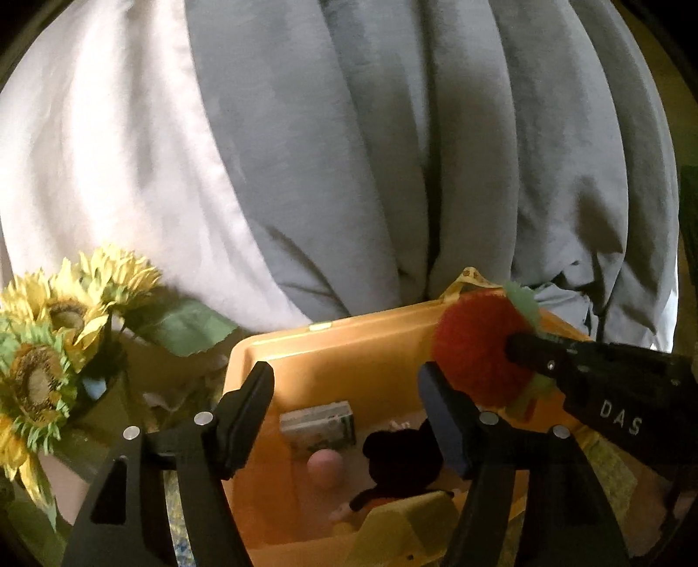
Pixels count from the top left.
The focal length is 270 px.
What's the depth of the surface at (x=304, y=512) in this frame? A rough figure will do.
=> 7 in
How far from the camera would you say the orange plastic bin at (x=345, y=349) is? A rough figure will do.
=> 9 in
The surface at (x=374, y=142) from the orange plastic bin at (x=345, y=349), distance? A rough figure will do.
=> 8 in
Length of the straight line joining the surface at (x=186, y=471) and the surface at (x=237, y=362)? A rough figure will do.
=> 6 in
